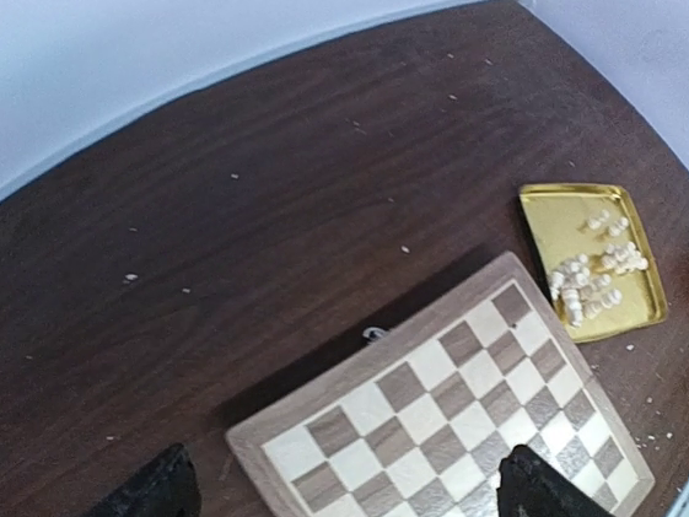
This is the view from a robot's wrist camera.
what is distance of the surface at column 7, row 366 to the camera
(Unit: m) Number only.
0.287
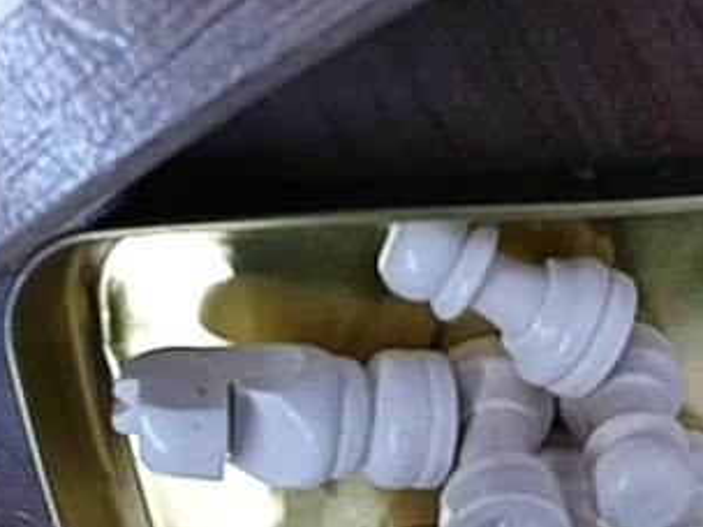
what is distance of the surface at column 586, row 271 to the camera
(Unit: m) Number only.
0.084
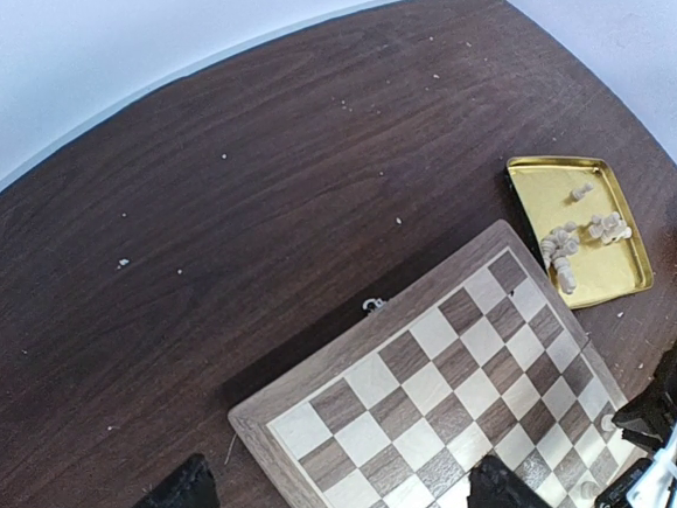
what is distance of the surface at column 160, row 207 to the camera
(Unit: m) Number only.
0.337
